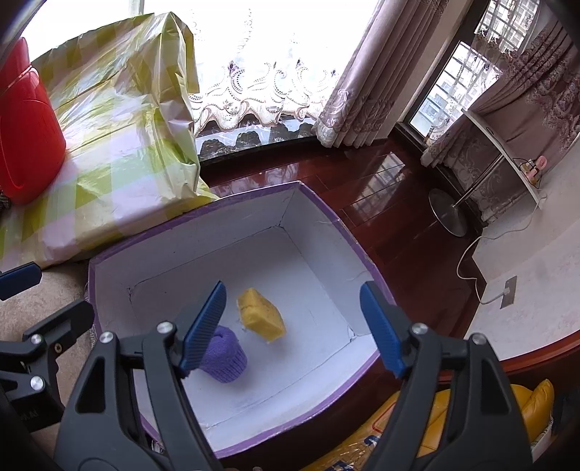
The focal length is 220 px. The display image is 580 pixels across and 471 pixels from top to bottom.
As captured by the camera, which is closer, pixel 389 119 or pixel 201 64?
pixel 201 64

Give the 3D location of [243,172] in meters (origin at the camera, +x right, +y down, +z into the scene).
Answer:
(-0.251, -0.264, 1.078)

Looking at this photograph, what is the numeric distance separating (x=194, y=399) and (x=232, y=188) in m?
0.92

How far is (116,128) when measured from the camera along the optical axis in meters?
0.24

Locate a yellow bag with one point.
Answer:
[434, 427]

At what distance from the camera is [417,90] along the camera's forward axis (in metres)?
1.40

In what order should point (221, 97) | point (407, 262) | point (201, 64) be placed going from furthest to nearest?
1. point (407, 262)
2. point (221, 97)
3. point (201, 64)

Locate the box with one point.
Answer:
(189, 217)

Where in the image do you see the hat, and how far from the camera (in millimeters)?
[224, 354], 200 millimeters

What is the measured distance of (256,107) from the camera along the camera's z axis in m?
0.98

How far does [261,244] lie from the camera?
1.188 feet

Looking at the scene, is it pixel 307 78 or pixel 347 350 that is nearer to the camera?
pixel 347 350

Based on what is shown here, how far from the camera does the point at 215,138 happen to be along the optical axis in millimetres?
1029

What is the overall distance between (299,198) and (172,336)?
0.27m

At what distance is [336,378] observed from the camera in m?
0.21

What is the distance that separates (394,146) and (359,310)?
172.6 centimetres

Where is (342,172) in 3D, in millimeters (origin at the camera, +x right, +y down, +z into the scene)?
(284, -308, 1269)

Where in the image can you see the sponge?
(261, 314)

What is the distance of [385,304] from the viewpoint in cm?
9.1

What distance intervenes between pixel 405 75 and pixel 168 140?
1217 millimetres

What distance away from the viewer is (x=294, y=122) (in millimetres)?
1242
